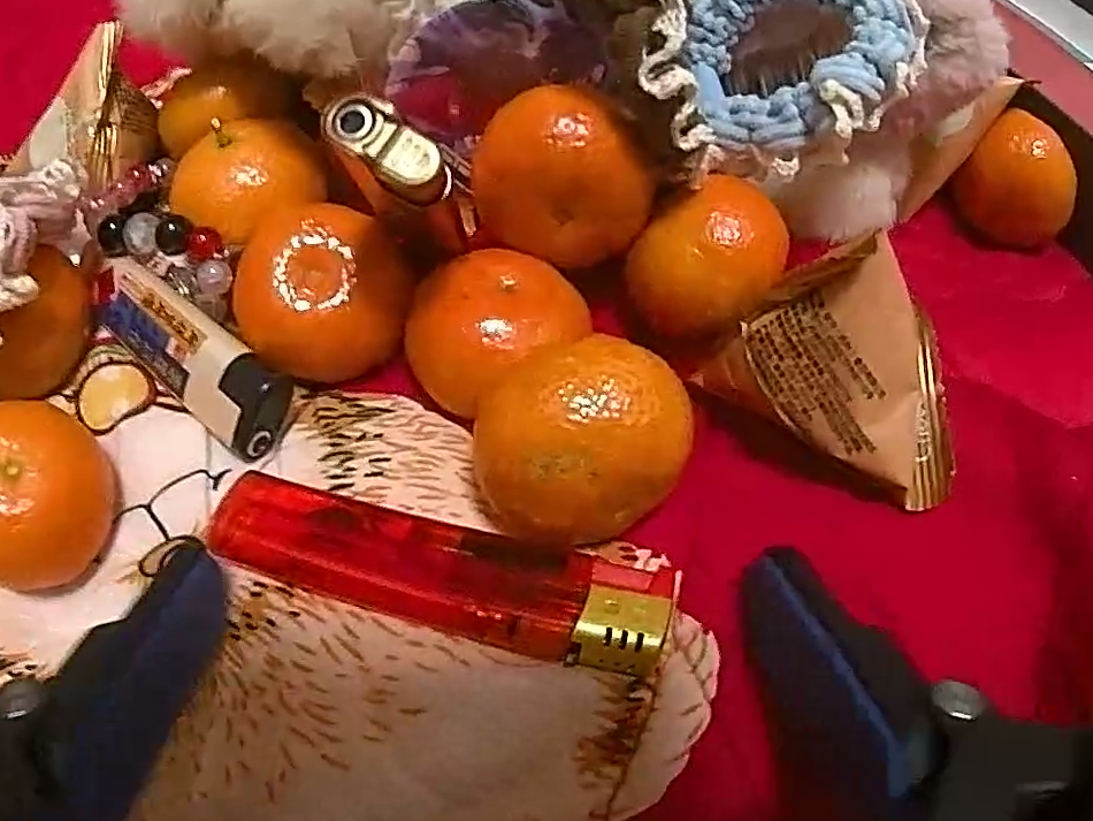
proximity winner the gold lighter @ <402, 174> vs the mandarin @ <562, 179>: the gold lighter
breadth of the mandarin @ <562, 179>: 3.5 centimeters
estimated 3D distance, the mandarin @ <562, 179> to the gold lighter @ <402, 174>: 4.4 centimeters
